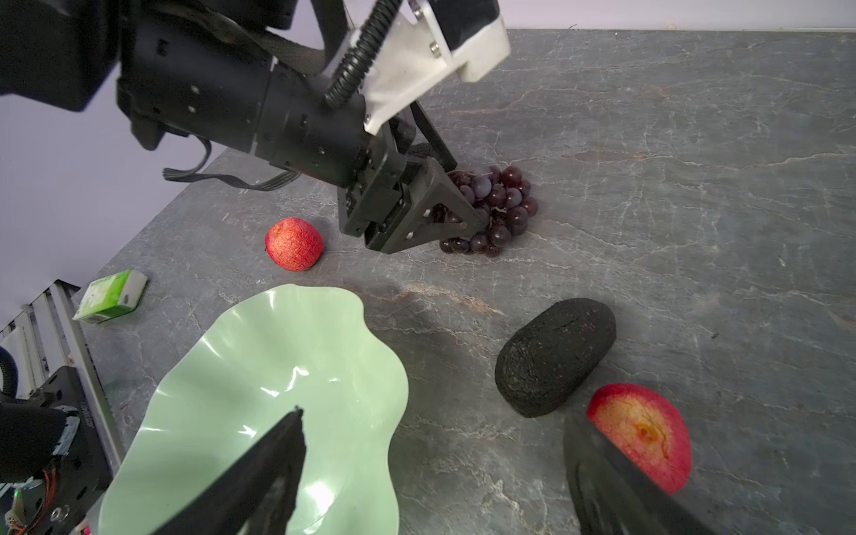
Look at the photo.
1. Along the line the hand is pointing, how far ahead of the fingertips does the red apple @ (x=643, y=424) lie? (in cm)
around 4.1 cm
2. Would the hand remain short of the fruit bowl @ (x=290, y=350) following a 10 cm forward move along its axis?
yes
3. In order to align with the fruit bowl, should the arm translate left or right?
left
